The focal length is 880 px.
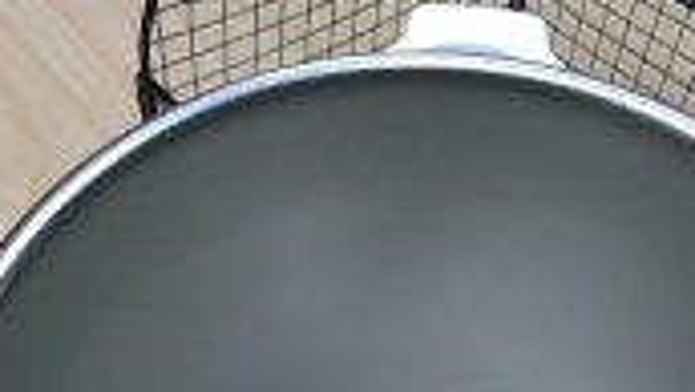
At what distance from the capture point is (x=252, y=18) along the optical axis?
1.642 feet

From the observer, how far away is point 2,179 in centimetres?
41.5

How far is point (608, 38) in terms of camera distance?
49.1 centimetres

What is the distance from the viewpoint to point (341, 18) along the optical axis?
1.647 feet

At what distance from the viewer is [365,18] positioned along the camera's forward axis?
19.86 inches

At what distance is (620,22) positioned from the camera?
504 millimetres

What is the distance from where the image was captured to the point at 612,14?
507 millimetres
